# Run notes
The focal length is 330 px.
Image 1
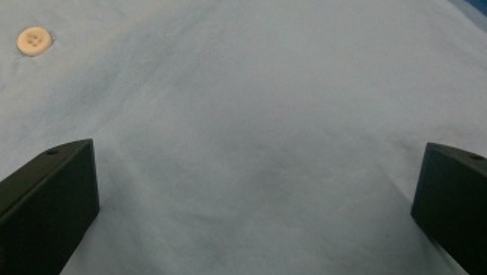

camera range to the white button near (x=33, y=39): 11.4 centimetres
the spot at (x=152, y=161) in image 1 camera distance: 9.8 centimetres
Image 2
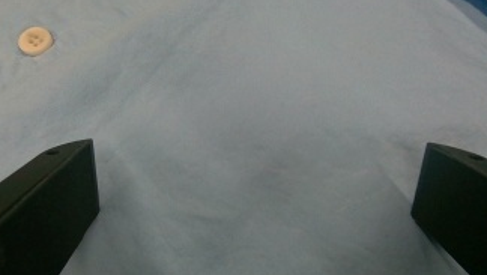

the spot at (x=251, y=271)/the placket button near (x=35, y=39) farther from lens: the placket button near (x=35, y=39)
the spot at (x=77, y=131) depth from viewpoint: 10.0 centimetres
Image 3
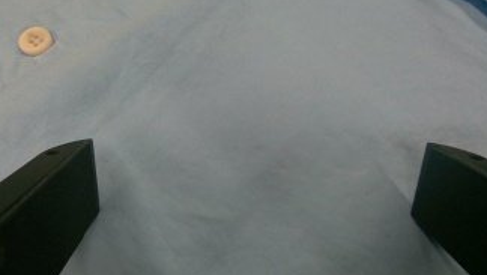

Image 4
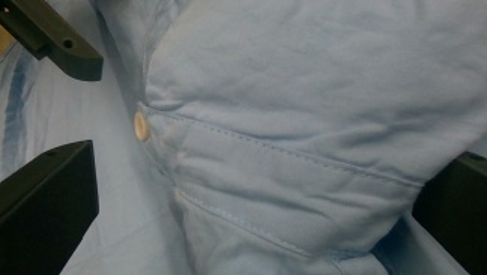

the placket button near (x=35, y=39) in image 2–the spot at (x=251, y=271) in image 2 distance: 11.0 centimetres
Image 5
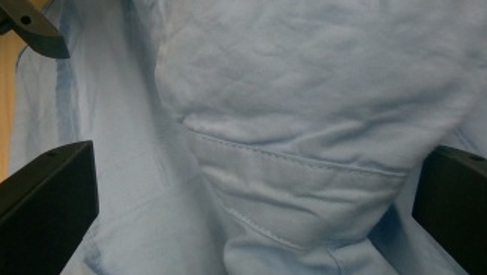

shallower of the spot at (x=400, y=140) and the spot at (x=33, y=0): the spot at (x=400, y=140)
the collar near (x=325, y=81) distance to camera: 9.4 centimetres
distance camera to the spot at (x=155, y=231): 13.6 centimetres
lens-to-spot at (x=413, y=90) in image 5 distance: 9.1 centimetres
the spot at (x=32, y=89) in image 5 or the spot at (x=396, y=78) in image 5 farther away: the spot at (x=32, y=89) in image 5
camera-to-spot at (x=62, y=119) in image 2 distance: 10.1 centimetres
